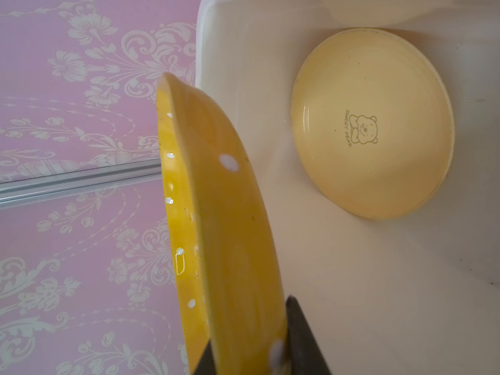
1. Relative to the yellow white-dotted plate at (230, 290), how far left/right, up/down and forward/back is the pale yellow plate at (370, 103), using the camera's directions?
Right by 12.6 cm, then up by 10.1 cm, then forward by 18.9 cm.
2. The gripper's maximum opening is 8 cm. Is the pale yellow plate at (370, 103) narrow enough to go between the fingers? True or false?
False.
